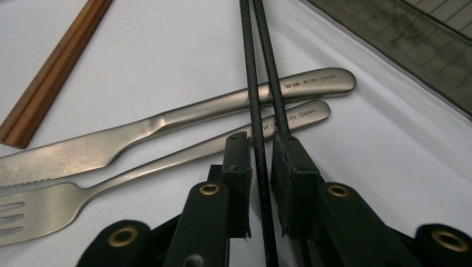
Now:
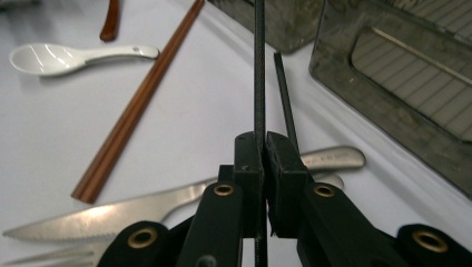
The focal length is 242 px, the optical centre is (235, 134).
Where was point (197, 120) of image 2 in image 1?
[155, 47]
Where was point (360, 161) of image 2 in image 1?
[349, 84]
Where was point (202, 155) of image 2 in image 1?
[161, 86]
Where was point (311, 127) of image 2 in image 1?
[292, 50]
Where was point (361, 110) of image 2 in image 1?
[351, 28]
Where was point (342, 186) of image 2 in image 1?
[329, 115]
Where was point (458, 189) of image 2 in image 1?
[459, 110]
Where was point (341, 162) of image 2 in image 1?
[327, 86]
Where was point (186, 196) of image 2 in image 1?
[141, 132]
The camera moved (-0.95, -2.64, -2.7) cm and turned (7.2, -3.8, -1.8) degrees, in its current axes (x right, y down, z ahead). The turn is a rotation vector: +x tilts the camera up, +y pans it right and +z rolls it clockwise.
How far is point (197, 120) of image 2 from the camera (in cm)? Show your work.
Match in image 1: (155, 47)
Lens distortion: small
With the camera's turn undone = (155, 47) rotated by (-7.2, 3.8, 1.8) degrees = (177, 79)
Parallax in y = 79 − 120 = -41 px
Pixels from centre = 79 − 134 = -55 px
Depth = (focal length × move down − pixels from centre × move ahead) / parallax = (242 × (-2.64) − (-55) × (-2.7)) / (-41) = (-638.88 − 148.5) / (-41) = -787.38 / (-41) = 19.2 cm
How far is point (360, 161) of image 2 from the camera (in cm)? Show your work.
Match in image 1: (349, 84)
Lens distortion: small
With the camera's turn undone = (349, 84) rotated by (-7.2, 3.8, 1.8) degrees = (368, 118)
Parallax in y = 118 − 161 = -43 px
Pixels from centre = 118 − 134 = -16 px
Depth = (focal length × move down − pixels from centre × move ahead) / parallax = (242 × (-2.64) − (-16) × (-2.7)) / (-43) = (-638.88 − 43.2) / (-43) = -682.08 / (-43) = 15.9 cm
